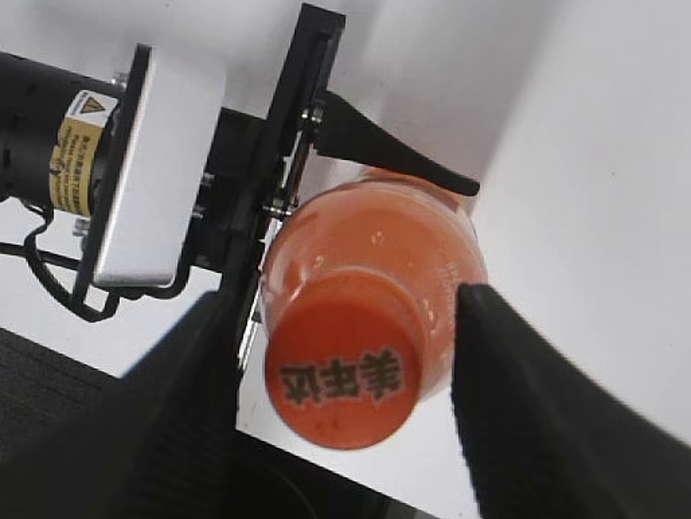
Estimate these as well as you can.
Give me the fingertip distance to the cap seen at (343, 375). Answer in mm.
7
